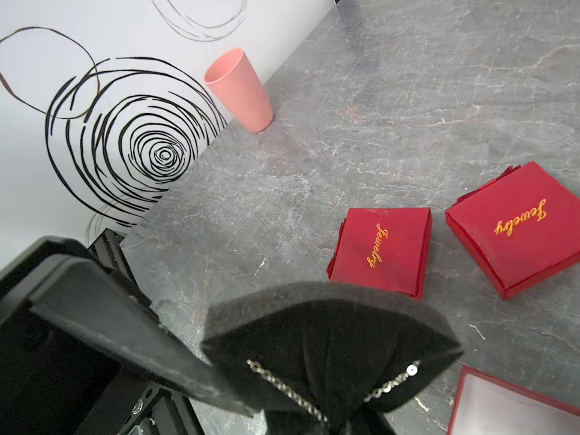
Input: Range to the pink cup?
Output: 0.449 metres.
Input: What gripper opening do I need for the pink cup?
Output: 0.071 metres.
